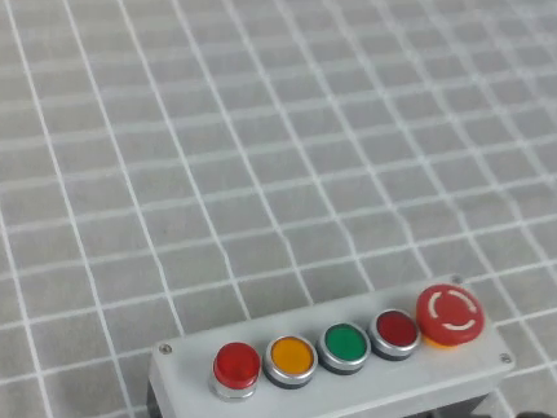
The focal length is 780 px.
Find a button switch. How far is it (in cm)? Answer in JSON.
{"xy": [394, 331], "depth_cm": 44.2}
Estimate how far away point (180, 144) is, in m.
0.640
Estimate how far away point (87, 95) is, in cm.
66.3
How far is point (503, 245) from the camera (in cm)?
60.8
